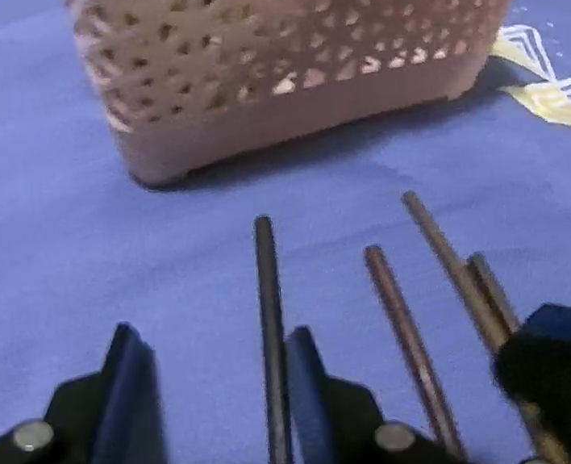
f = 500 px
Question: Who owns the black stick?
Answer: I can't tell who owns it from the photo.

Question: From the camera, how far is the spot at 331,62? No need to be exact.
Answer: The depth is 15 centimetres.

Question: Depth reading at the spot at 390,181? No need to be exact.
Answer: 17 centimetres, roughly.

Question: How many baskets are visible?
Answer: Just one

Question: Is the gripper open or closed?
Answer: The gripper is open.

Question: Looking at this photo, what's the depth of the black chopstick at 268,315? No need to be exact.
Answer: Approximately 13 centimetres.

